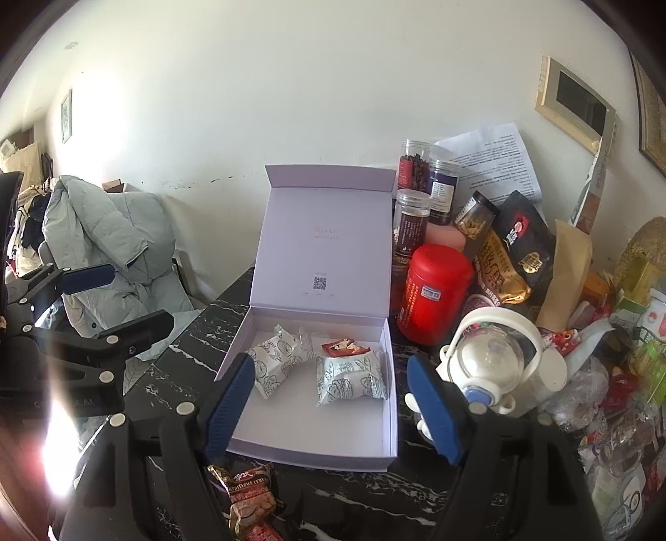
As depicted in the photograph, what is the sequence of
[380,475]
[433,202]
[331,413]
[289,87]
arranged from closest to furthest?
[380,475], [331,413], [433,202], [289,87]

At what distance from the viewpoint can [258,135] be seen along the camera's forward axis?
1.782ft

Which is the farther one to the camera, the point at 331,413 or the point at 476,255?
the point at 476,255

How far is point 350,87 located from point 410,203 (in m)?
0.307

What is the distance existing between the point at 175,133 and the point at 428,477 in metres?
1.026

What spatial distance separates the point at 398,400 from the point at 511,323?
213 mm

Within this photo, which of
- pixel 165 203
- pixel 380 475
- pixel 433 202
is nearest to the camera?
pixel 380 475

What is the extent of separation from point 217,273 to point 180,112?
58.6cm

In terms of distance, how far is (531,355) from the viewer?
200 mm

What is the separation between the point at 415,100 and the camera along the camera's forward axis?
393 millimetres

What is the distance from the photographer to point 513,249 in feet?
0.989

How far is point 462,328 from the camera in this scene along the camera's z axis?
0.706 feet

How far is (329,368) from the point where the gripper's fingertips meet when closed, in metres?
0.217

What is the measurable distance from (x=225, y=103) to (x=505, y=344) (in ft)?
2.545

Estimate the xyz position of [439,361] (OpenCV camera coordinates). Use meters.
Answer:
(0.182, 0.124, 0.390)

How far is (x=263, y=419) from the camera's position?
301 millimetres

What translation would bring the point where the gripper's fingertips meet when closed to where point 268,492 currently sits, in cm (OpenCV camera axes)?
(-6.3, 16.7, 6.0)

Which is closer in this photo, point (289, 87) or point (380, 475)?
point (380, 475)

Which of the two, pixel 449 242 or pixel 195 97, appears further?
pixel 195 97

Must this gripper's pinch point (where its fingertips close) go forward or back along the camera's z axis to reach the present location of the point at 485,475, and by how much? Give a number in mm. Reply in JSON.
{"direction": "back", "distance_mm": 85}

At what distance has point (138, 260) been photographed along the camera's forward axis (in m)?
0.672

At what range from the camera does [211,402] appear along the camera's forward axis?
0.077 metres

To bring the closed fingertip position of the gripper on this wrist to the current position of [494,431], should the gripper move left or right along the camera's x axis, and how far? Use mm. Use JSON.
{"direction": "right", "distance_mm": 51}

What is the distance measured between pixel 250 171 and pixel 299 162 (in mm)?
149

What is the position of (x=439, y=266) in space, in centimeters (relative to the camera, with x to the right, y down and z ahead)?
(15.7, -3.1, 34.6)

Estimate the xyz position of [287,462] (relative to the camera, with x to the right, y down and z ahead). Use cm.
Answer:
(-5.3, 21.0, 25.3)

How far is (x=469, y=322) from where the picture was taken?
0.207m
